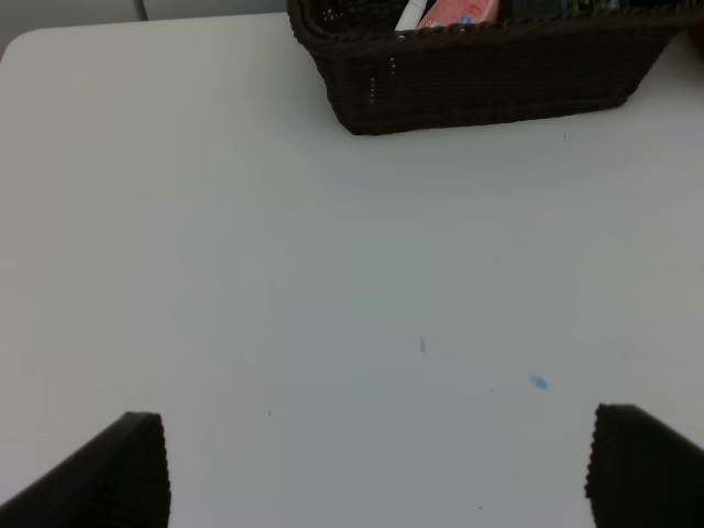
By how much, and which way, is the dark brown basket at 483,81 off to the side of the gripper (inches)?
4 inches to the right.

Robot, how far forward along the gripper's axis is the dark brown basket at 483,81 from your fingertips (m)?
0.41 meters.

